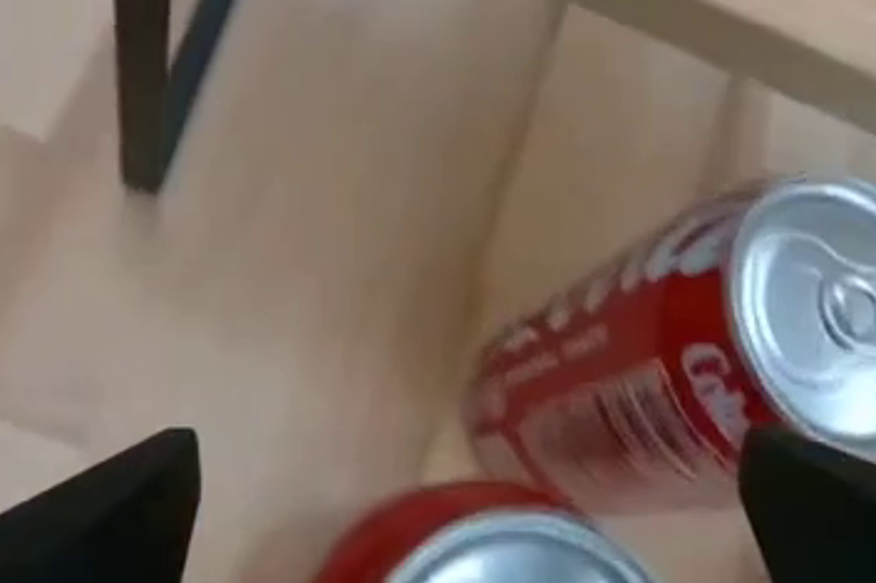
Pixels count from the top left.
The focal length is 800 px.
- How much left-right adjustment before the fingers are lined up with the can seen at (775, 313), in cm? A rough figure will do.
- Approximately 5 centimetres to the right.
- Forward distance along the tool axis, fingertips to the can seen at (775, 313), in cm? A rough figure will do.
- About 3 centimetres, forward only.
